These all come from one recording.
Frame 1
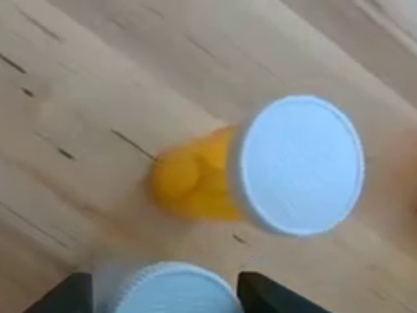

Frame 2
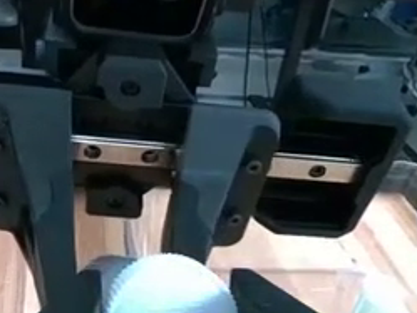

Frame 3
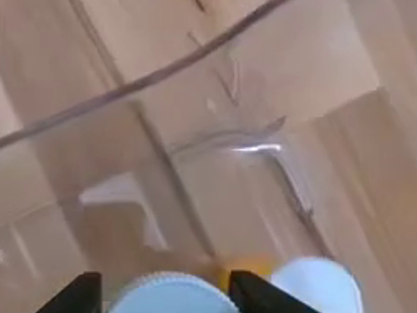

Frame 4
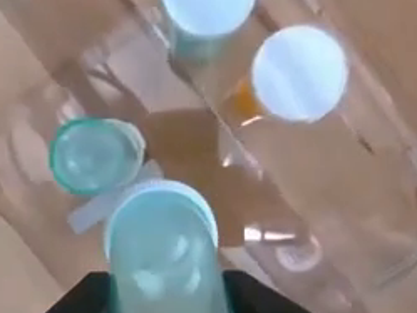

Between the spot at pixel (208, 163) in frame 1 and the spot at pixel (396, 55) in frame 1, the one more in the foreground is the spot at pixel (208, 163) in frame 1.
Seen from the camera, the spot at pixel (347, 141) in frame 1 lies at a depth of 10.7 centimeters.
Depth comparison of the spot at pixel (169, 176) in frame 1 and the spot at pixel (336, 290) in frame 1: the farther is the spot at pixel (336, 290) in frame 1.
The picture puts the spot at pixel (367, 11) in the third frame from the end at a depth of 221.4 centimeters.
